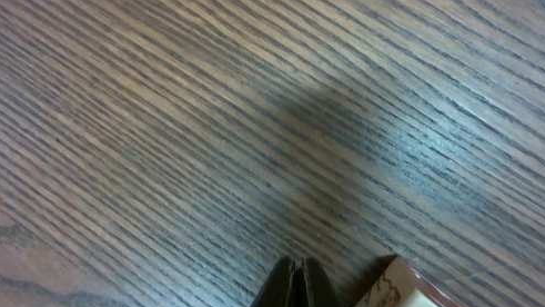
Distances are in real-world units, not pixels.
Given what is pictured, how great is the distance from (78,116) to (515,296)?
0.15 meters

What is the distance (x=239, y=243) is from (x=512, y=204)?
0.274 ft

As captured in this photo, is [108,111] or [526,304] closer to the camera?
[526,304]

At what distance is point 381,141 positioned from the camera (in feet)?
0.36

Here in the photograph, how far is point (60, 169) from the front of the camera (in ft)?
0.42

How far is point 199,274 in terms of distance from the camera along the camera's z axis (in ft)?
0.39

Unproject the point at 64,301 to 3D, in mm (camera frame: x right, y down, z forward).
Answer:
(-70, 50, 127)

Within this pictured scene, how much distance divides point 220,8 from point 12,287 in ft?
0.39

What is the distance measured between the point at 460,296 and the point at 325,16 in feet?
0.31

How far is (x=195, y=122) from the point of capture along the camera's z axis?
4.68 inches

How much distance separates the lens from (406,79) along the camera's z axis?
0.352 feet

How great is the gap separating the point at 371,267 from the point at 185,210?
0.06 metres

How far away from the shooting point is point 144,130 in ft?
0.40

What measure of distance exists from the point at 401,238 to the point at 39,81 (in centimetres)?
13.2

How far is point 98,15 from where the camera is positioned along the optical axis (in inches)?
4.93

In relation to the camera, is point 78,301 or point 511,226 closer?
point 511,226

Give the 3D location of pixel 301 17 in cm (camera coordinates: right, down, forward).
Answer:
(0.9, -4.3, 11.3)

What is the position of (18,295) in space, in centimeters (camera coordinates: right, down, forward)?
(-8.7, 4.8, 13.0)

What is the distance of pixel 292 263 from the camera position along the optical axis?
8.9cm

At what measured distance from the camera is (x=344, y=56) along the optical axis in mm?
111
